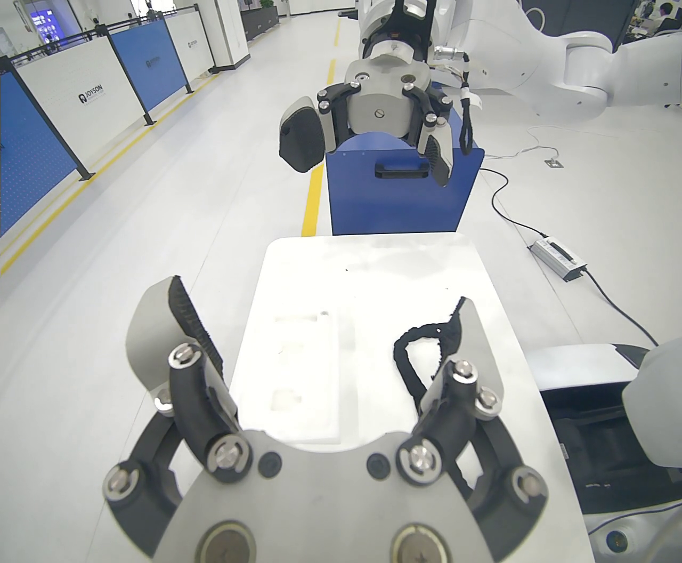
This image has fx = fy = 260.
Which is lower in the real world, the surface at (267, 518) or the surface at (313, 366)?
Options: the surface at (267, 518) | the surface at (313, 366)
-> the surface at (313, 366)
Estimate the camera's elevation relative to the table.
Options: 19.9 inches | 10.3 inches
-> 19.9 inches
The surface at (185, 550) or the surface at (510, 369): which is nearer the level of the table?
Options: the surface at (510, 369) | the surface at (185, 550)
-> the surface at (510, 369)
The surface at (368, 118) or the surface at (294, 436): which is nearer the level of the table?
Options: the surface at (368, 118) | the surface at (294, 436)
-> the surface at (294, 436)
